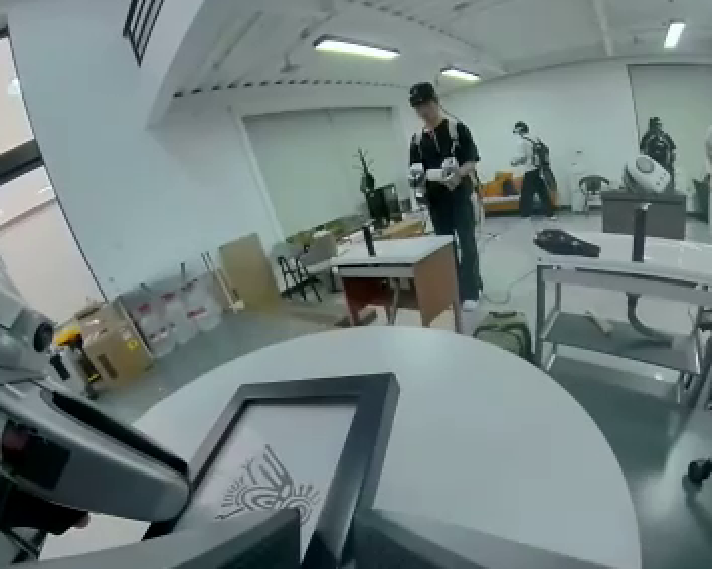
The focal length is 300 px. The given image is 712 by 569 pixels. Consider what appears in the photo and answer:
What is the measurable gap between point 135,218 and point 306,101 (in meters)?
2.960

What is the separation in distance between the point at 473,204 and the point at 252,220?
2.741m

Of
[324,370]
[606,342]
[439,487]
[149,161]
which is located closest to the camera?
[439,487]

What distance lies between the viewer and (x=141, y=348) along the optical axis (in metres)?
2.428

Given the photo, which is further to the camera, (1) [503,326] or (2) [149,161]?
(2) [149,161]

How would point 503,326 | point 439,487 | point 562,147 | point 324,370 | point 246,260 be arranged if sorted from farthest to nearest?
point 562,147
point 246,260
point 503,326
point 324,370
point 439,487

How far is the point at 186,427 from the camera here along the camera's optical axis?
0.289 meters

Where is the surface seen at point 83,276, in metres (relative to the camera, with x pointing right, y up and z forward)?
(-3.012, 0.249, 2.662)

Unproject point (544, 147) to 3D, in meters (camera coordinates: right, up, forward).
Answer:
(3.045, 2.328, 4.582)

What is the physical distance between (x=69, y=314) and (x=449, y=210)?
397.1 centimetres

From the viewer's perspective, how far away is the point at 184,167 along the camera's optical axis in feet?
10.634

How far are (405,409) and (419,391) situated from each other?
0.089 feet

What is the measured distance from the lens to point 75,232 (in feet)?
8.037

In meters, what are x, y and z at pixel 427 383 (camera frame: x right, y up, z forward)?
(0.073, -0.096, 0.287)

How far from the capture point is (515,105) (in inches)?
191.30

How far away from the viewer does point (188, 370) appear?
92.11 inches

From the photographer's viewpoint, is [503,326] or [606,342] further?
[503,326]

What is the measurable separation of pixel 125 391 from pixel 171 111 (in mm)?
3169

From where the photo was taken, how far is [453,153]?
2.124 m

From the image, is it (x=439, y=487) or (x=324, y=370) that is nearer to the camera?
(x=439, y=487)

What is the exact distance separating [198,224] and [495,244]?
3.848 metres

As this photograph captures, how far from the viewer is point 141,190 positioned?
2915 mm

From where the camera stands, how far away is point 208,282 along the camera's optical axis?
10.530 ft
